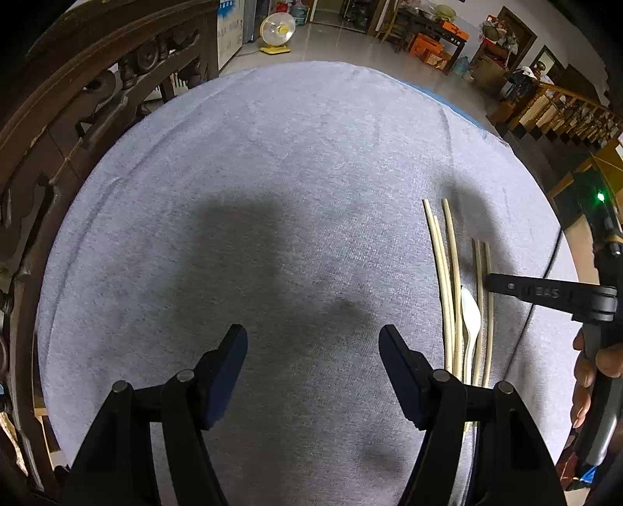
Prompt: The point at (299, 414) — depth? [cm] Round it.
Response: approx. 13 cm

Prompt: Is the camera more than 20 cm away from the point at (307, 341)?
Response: no

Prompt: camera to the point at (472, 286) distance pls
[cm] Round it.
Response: approx. 19 cm

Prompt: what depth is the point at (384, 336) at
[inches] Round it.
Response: approx. 4 in

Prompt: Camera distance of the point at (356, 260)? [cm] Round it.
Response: approx. 18 cm

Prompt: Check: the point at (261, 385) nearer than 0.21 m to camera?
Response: yes

